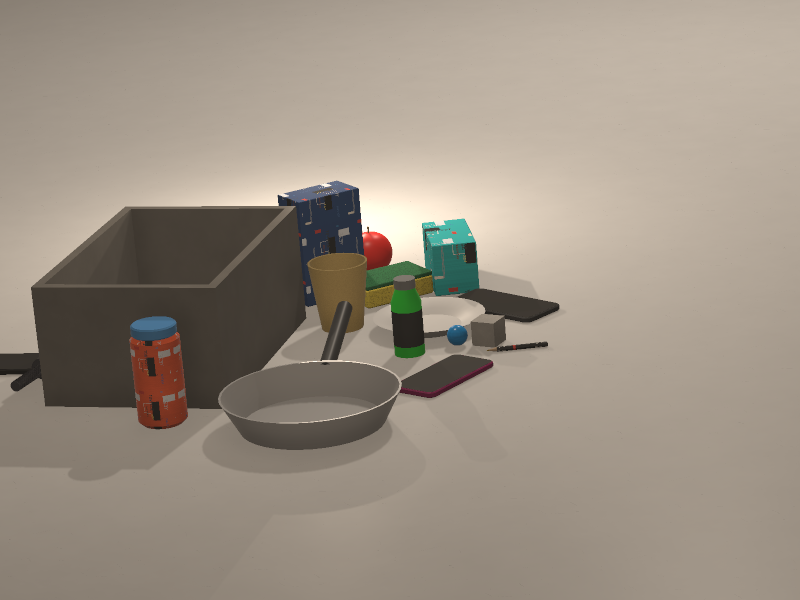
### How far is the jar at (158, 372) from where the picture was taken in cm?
Roughly 384 cm.

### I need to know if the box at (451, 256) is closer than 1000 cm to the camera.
Yes.

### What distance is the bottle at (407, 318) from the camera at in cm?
About 405 cm from the camera.

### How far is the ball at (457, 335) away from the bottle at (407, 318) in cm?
The distance is about 8 cm.

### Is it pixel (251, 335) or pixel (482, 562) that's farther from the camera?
Pixel (251, 335) is the farther one.

